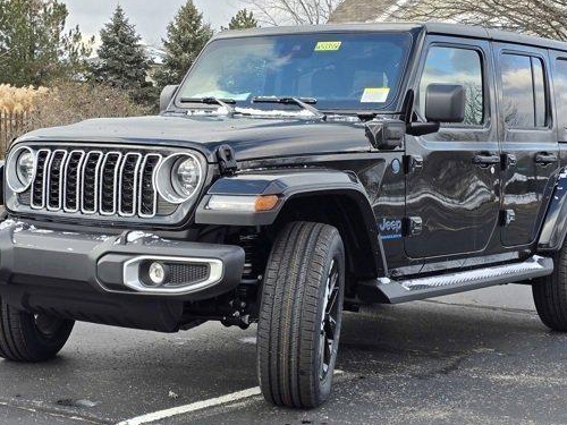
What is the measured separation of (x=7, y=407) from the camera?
16.9 ft

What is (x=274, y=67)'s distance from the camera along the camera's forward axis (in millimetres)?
6485

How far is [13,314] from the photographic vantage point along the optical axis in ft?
19.1

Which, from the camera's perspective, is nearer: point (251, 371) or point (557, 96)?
point (251, 371)

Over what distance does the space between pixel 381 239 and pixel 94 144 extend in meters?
1.60

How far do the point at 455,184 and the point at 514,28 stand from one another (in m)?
14.2

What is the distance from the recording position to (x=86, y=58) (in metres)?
53.6

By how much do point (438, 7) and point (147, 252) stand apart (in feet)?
56.6

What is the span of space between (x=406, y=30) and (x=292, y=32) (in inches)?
28.5

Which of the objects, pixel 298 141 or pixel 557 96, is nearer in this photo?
pixel 298 141

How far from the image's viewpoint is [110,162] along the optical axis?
5.07m

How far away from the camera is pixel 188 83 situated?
6.82m

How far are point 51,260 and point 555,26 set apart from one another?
1655 centimetres

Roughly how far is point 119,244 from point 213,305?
65 centimetres

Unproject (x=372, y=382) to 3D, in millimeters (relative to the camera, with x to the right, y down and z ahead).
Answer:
(479, 916, 5863)

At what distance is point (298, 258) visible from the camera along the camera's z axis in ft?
16.3

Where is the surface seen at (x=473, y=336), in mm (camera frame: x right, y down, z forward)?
(1288, 838, 7384)

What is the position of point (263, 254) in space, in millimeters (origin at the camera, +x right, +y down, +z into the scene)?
(-98, 207, 5359)

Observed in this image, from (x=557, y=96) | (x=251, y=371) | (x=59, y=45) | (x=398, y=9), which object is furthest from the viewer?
(x=59, y=45)

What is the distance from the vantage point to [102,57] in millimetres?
43808

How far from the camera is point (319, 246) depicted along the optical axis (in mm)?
5043

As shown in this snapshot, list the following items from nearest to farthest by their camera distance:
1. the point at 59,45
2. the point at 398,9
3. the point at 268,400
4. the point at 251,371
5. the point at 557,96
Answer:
the point at 268,400, the point at 251,371, the point at 557,96, the point at 398,9, the point at 59,45

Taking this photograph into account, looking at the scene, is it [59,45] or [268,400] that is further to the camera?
[59,45]
